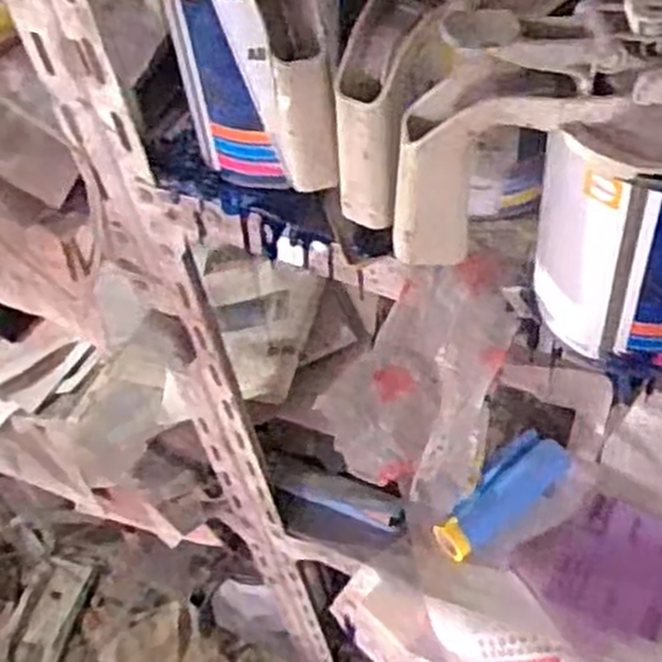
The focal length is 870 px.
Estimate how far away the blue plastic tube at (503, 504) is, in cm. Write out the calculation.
Endpoints: (559, 442), (446, 555)
True size ≈ 16.8 cm
Apparent size = √((559 - 446)² + (555 - 442)²) = 160 px
Distance = focal length · true size / apparent size = 870 · 16.8 / 160 = 91.3 cm
